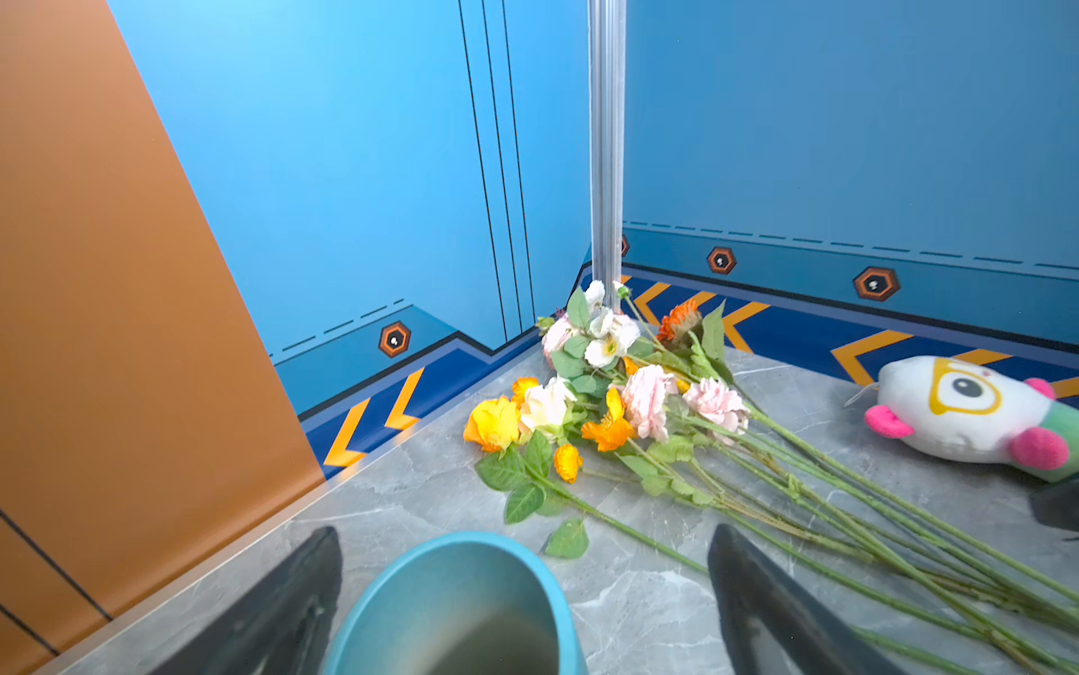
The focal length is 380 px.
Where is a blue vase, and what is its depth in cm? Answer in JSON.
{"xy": [466, 608], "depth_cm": 13.8}
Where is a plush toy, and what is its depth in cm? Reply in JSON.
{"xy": [964, 413], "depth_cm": 35.0}
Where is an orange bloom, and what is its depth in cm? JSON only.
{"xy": [612, 432], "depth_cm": 38.5}
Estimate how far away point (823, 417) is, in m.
0.454
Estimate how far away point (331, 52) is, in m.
0.374
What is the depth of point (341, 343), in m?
0.453
